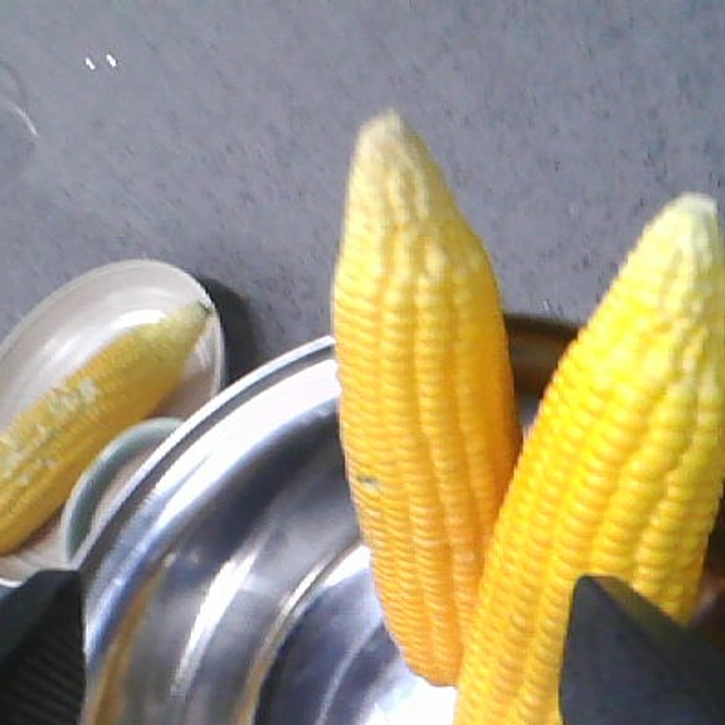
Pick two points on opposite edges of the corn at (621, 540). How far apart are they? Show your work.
True span ≈ 4.2 cm
Edges: (506, 502), (699, 566)
Span in pixels = √((699 - 506)² + (566 - 502)²) = 203 px
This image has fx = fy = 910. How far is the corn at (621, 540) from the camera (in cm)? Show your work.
Distance from the camera = focal length × true span / span in pixels = 910 × 4.2 / 203 = 18.8 cm
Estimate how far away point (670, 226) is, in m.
0.180
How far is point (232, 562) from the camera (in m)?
0.287
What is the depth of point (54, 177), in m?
0.678
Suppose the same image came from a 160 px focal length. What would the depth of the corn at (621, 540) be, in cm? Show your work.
Distance from the camera = focal length × true span / span in pixels = 160 × 4.2 / 203 = 3.3 cm
